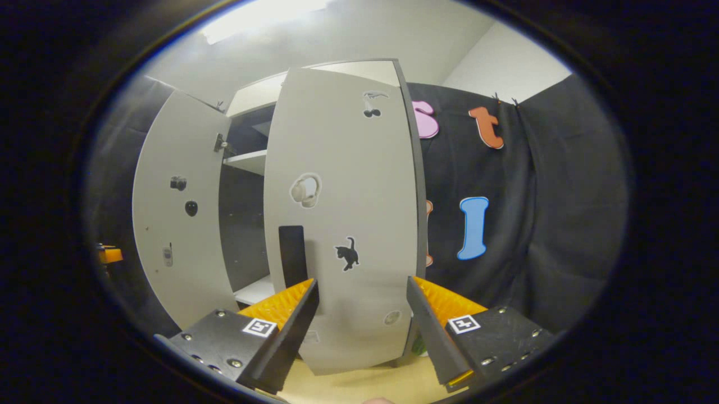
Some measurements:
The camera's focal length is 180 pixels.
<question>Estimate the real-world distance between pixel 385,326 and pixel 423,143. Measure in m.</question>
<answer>0.743</answer>
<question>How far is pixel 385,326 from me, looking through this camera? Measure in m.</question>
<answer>0.302</answer>
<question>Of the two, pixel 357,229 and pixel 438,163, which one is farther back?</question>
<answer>pixel 438,163</answer>
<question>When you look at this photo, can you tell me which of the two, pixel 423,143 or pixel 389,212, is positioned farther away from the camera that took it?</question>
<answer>pixel 423,143</answer>
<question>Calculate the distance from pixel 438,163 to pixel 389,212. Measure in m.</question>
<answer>0.516</answer>
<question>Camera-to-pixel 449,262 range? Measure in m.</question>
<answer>0.695</answer>
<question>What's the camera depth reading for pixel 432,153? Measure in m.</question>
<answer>0.690</answer>
